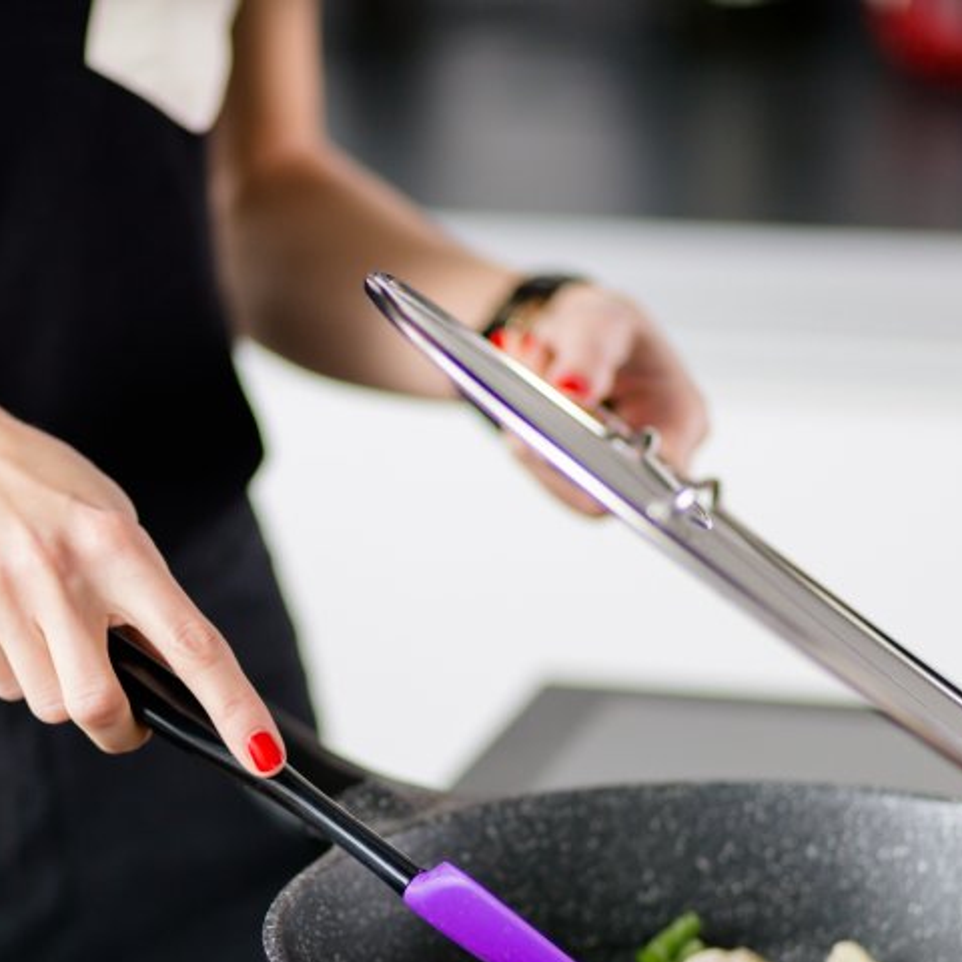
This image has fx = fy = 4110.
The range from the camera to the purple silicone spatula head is 1.43 m.
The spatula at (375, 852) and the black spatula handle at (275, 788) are 0.04 m apart.
